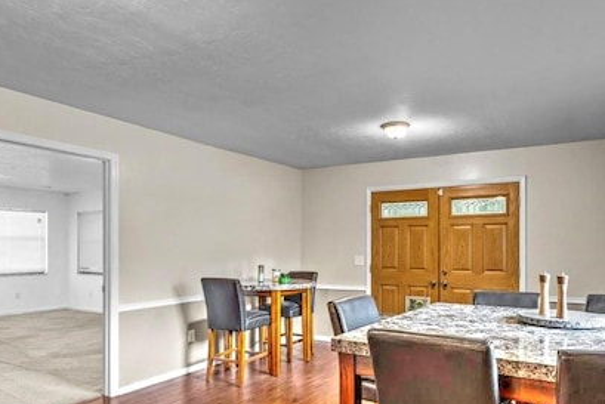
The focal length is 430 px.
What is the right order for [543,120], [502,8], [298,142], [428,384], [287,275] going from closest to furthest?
[428,384] → [502,8] → [543,120] → [298,142] → [287,275]

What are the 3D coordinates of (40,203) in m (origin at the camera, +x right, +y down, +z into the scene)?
(-4.94, 0.07, 8.84)

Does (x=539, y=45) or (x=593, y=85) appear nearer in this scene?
(x=539, y=45)

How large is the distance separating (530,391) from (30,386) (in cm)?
439

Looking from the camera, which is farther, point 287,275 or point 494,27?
point 287,275

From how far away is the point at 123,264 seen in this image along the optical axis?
13.0 feet

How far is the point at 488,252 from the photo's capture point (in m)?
4.71

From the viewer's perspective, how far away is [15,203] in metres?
8.50

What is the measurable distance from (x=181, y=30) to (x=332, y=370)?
135 inches

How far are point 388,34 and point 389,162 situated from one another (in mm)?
3278

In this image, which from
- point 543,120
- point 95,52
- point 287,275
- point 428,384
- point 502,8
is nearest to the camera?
point 428,384

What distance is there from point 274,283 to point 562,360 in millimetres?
4048

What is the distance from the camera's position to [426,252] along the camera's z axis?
5.14 metres

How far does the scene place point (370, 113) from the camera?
3.55m

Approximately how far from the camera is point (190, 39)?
95.7 inches

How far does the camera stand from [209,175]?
191 inches

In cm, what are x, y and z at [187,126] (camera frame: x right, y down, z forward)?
(-102, -66, 413)

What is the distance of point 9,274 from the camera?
27.4 ft

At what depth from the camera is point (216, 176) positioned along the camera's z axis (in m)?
4.95

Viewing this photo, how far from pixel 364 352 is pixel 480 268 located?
3.61 meters

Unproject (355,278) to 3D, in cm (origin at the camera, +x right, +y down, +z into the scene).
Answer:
(71, 102, 561)

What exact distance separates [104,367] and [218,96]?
2518mm
